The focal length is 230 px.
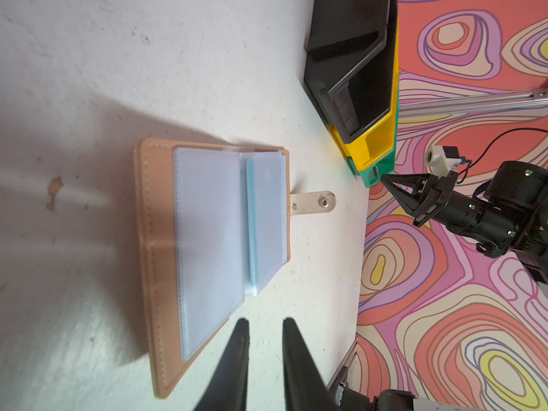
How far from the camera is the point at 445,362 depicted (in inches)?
25.68

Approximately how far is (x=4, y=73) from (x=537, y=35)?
88.1cm

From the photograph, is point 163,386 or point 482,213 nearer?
point 163,386

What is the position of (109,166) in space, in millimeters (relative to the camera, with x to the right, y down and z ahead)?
(-64, -14, 86)

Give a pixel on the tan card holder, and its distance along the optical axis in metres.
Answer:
(156, 249), 0.088 metres

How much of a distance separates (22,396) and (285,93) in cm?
22.6

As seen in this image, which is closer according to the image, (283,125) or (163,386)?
(163,386)

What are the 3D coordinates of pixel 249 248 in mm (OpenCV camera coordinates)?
(-17, 28, 161)

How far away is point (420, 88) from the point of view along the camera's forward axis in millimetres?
726

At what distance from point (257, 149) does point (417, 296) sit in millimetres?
757

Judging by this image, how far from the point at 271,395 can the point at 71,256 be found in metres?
0.232

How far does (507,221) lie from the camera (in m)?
0.380

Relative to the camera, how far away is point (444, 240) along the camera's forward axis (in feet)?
2.316

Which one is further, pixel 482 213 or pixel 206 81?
pixel 482 213

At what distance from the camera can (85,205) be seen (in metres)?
0.081

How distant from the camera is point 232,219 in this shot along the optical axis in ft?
0.445

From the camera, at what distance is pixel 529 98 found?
663mm

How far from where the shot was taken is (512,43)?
0.559 metres
